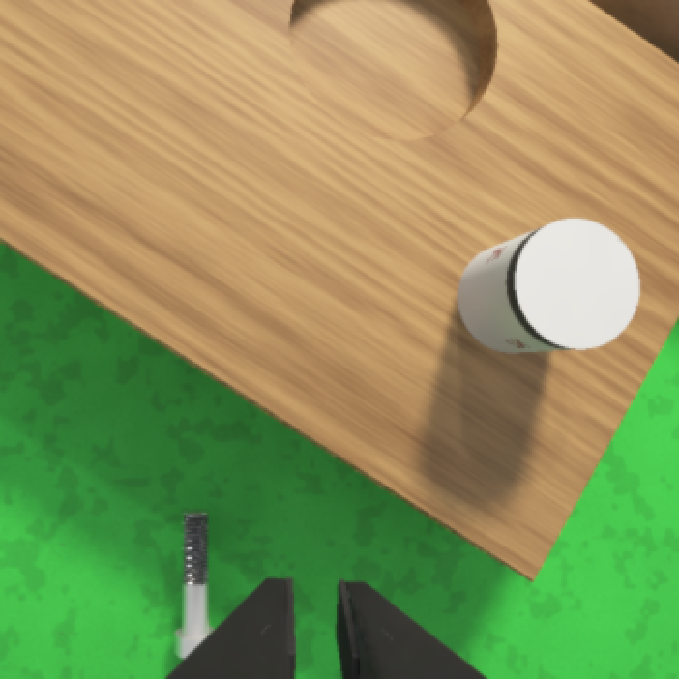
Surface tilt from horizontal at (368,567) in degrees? ~0°
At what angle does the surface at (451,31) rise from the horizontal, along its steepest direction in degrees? ~0°
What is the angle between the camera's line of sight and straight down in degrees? ~12°
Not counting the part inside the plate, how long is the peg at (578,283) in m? ~0.025 m
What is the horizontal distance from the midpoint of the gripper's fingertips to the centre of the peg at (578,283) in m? ~0.072 m
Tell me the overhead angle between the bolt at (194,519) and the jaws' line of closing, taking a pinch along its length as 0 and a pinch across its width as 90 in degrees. ~87°
